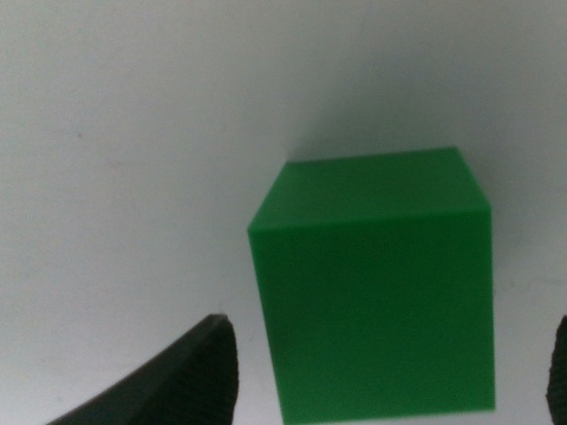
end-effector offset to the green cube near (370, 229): 0.005 meters to the left, 0.032 meters up, 0.004 meters back
